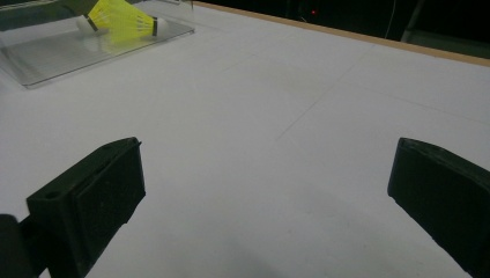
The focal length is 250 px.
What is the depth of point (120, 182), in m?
0.072
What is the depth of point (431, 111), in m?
0.243
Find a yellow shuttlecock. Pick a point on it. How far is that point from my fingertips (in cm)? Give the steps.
Where the fingertips would meet: at (264, 153), depth ~ 11.2 cm
Yellow shuttlecock: at (133, 26), depth ~ 33.6 cm
Forward = object depth - fingertip depth = 33.6 - 11.2 = 22.4 cm
Right of the fingertips ~ -15.8 cm
Down from the fingertips ~ -15.8 cm
Straight-line distance = sqrt(forward**2 + right**2 + down**2) = sqrt(22.4**2 + (-15.8)**2 + (-15.8)**2) = 31.6 cm
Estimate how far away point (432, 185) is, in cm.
7.5
